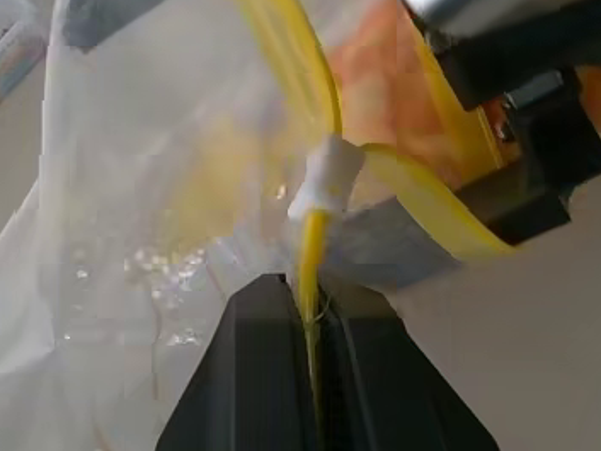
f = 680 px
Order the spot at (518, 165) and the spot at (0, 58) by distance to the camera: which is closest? spot at (518, 165)
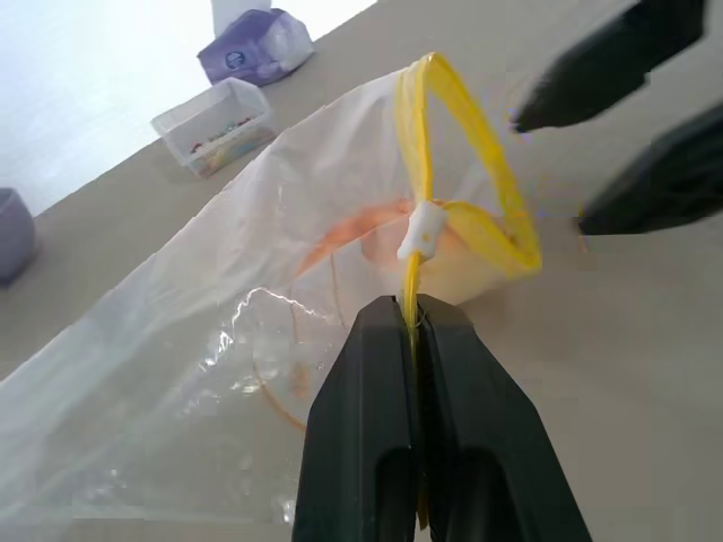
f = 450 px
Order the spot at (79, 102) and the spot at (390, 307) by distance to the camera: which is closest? spot at (390, 307)
